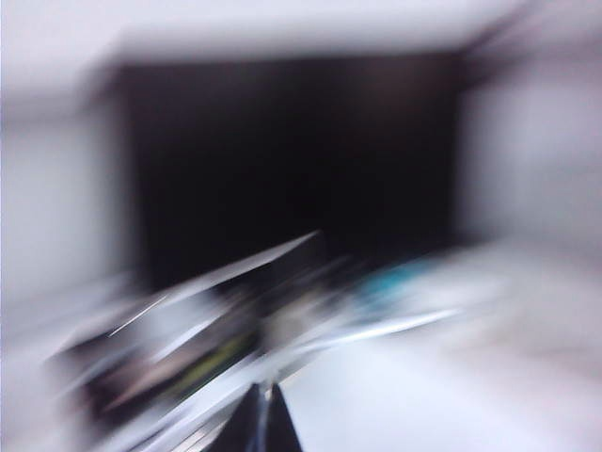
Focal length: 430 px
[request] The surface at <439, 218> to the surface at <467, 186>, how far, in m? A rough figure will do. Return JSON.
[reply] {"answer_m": 0.07}
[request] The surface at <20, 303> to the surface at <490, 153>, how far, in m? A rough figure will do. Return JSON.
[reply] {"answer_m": 0.79}
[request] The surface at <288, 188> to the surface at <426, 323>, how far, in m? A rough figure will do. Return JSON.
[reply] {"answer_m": 0.32}
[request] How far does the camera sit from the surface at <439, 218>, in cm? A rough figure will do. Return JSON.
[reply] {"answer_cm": 74}
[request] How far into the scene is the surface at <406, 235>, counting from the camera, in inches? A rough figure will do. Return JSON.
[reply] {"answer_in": 28}
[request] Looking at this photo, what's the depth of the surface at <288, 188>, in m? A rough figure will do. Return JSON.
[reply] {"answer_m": 0.62}
